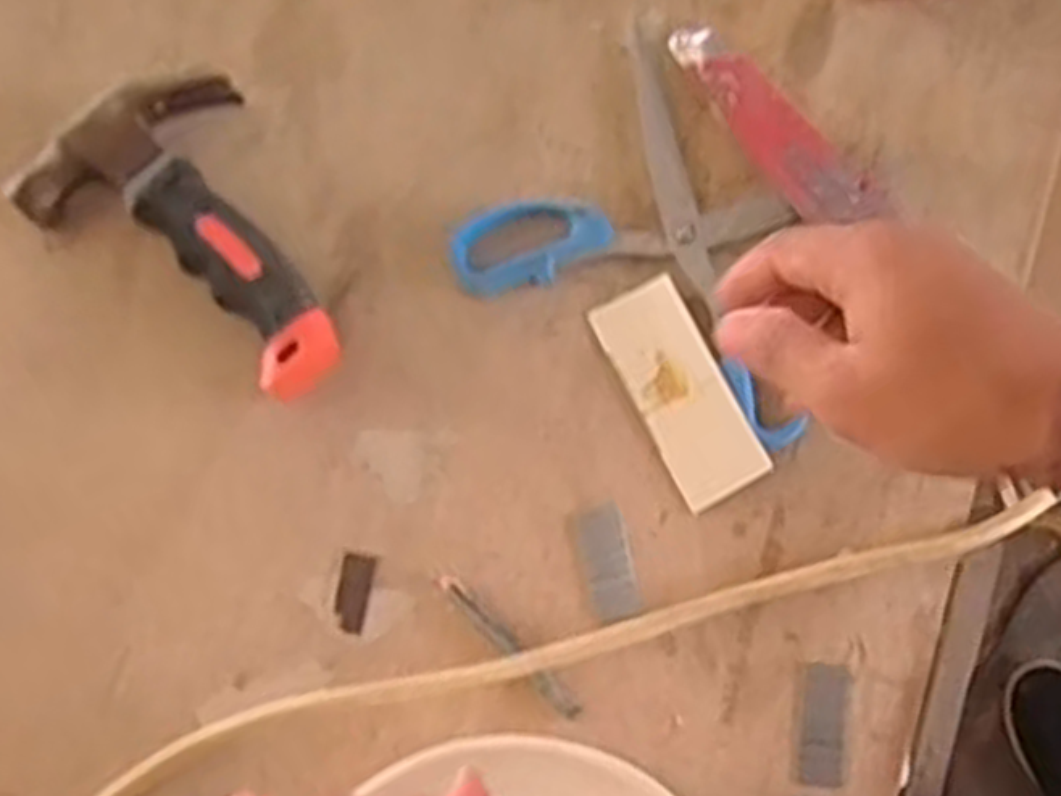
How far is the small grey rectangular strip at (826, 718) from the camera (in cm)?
52.3
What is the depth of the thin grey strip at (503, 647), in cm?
53.2
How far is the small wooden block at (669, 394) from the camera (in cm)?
54.7
